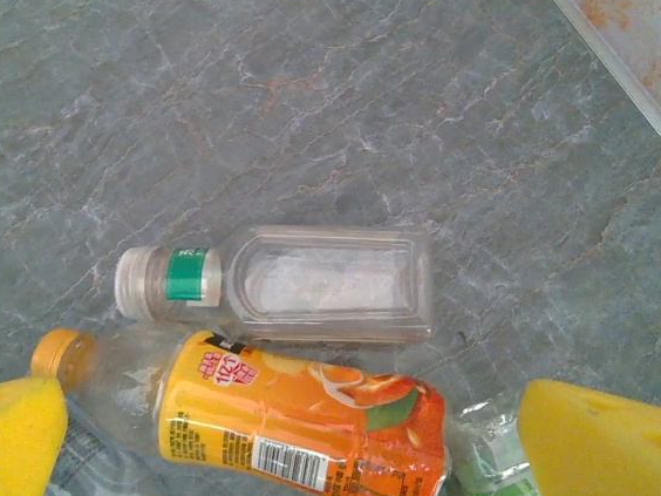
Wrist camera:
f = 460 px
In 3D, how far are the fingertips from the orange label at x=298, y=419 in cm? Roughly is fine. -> 11 centimeters
